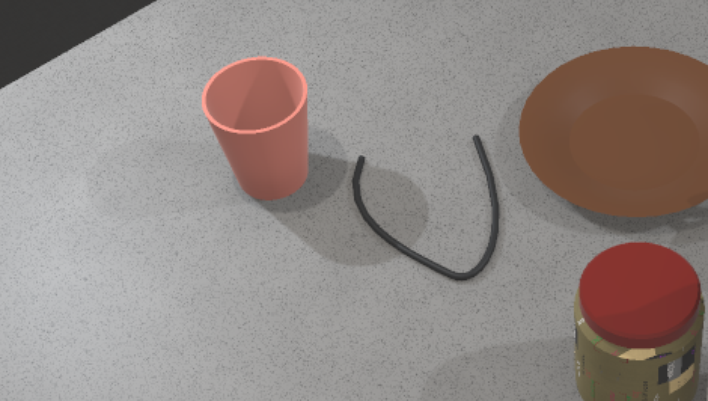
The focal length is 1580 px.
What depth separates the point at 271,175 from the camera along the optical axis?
118.6cm

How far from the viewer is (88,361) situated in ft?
3.725

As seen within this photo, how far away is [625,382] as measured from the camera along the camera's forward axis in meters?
1.000

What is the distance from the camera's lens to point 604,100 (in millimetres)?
1235

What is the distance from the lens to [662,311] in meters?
0.976

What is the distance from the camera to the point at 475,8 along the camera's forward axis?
4.350 ft

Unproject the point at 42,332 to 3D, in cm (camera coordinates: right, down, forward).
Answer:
(-22.5, 9.5, 115.7)

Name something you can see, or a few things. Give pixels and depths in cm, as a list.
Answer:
- plate (634,131): 121.0 cm
- jar (637,333): 96.7 cm

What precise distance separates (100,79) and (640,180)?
0.458m

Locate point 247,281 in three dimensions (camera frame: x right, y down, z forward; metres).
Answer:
(-0.078, 0.059, 1.165)

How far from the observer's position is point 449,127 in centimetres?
124.1

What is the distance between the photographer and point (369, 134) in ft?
4.087
